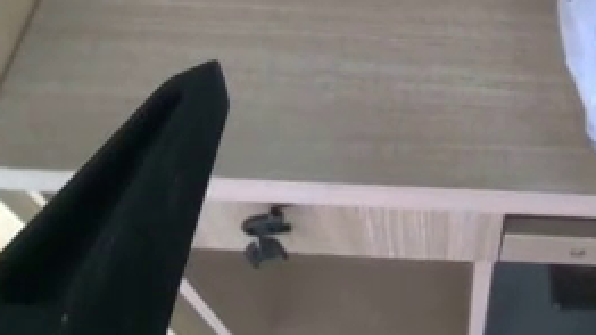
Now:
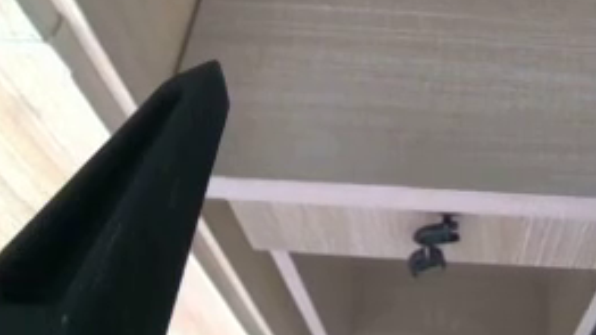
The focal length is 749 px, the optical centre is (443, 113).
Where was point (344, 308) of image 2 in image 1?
[263, 305]
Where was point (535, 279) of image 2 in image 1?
[457, 274]
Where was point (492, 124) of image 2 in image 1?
[312, 113]
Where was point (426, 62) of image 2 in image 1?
[256, 53]
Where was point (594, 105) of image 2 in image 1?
[417, 94]
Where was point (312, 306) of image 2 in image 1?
[204, 301]
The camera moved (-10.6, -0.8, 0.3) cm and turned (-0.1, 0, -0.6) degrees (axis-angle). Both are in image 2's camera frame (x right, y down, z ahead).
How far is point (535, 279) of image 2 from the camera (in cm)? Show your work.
Match in image 1: (457, 274)
Lens distortion: small
Corrected for the turn = (457, 274) rotated by (0.1, 0, 0.6) degrees = (455, 273)
Shift in x = 455 − 535 = -80 px
Pixels from centre = 455 − 443 = 12 px
Depth = (focal length × move right − pixels from centre × move ahead) ÷ shift = (749 × (-10.6) − 12 × 0.3) ÷ (-80) = (-7939.4 − 3.6) ÷ (-80) = -7943 ÷ (-80) = 99.3 cm
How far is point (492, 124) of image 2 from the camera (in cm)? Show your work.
Match in image 1: (312, 113)
Lens distortion: small
Corrected for the turn = (312, 113) rotated by (0.1, 0, 0.6) degrees = (312, 110)
Shift in x = 312 − 492 = -180 px
Pixels from centre = 312 − 443 = -131 px
Depth = (focal length × move right − pixels from centre × move ahead) ÷ shift = (749 × (-10.6) − (-131) × 0.3) ÷ (-180) = (-7939.4 − (-39.3)) ÷ (-180) = -7900.1 ÷ (-180) = 43.9 cm
